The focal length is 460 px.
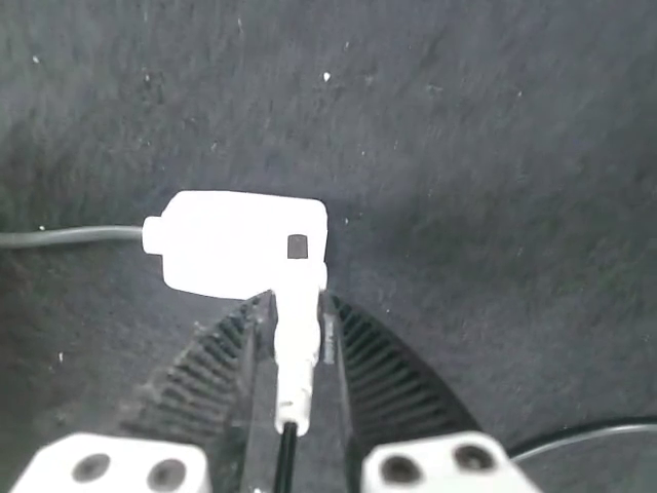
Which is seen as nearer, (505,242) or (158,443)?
(158,443)

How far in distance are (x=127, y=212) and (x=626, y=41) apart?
5.96 inches

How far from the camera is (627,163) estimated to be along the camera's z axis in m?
0.14

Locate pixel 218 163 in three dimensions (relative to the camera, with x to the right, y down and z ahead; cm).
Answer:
(-3.2, -2.3, 14.3)

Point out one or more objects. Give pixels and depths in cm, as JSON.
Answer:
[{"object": "white two-prong plug", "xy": [298, 349], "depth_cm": 12.2}, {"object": "white outlet socket", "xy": [240, 248], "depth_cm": 14.1}]

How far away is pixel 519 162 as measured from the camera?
5.40 inches

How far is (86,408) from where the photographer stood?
0.20m

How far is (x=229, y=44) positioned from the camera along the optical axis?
0.12 m

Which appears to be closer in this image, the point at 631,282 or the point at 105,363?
the point at 631,282

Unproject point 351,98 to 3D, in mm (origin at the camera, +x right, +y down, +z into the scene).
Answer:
(8, -40, 131)

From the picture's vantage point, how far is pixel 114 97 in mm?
134

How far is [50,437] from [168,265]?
0.13 m

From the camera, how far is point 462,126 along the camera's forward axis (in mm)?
133

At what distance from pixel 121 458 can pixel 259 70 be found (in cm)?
9.8

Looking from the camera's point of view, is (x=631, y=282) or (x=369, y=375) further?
(x=631, y=282)

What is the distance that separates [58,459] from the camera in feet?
0.24

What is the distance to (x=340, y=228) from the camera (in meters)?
0.15

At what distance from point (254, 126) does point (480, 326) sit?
0.10m
